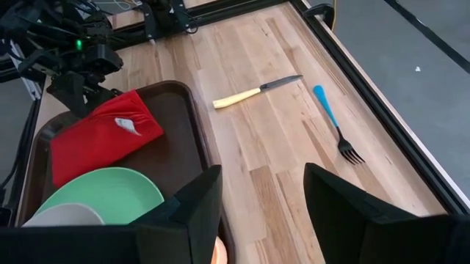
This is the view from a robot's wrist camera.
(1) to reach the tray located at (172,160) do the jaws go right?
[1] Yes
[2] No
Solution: 2
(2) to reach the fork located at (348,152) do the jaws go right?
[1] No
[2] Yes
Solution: 2
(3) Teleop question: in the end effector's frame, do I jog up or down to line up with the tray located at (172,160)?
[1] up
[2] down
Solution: 2
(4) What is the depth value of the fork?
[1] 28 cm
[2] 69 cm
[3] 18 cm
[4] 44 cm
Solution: 4
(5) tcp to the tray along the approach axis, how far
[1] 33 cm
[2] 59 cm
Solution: 1
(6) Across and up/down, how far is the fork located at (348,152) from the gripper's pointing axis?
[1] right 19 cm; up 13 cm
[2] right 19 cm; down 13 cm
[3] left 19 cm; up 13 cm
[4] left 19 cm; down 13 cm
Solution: 2
